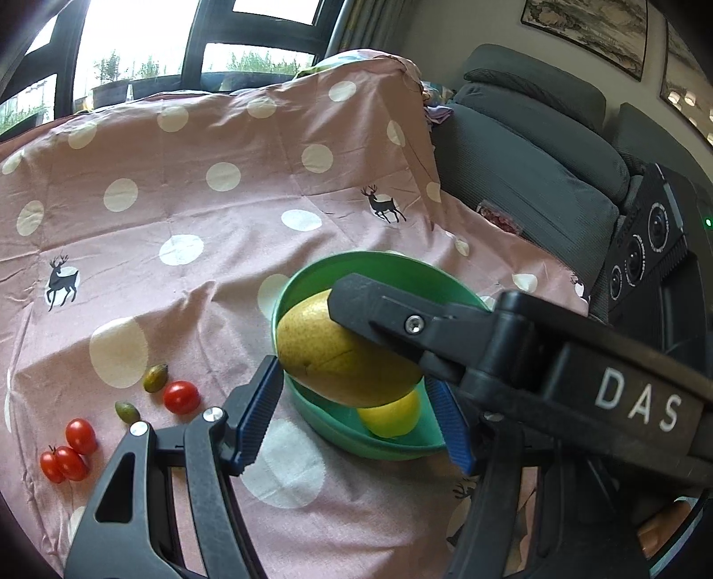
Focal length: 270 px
**If you measured straight from the pink dotted cloth at (200, 214) to the lemon at (392, 417) with a ruler, what would you get? Use centimeters.**
39 centimetres.

**If you measured straight from the lone cherry tomato at (180, 397) to the surface at (153, 374) with a ruler, what would you get? Use centimeters.**
4 centimetres.

**If you measured straight from the yellow-green pear at (338, 356) to the grey sofa at (534, 178) with a ruler, what would you get? Use centimeters.**
72 centimetres.

**If you measured straight from the surface at (145, 293) to the bowl at (356, 258) with a ruler, what would you get? Use centimeters.**
24 centimetres.

**If you measured straight from the surface at (270, 450) to the surface at (481, 158) with a ruler, what would you get? Use centimeters.**
76 centimetres.

**If you measured straight from the surface at (260, 234) to the surface at (213, 388) with a ruler, what would you get? Use centimeters.**
24 centimetres.

**Is the yellow-green pear at (338, 356) more in the foreground than the grey sofa at (534, 178)? True or false?**
True.

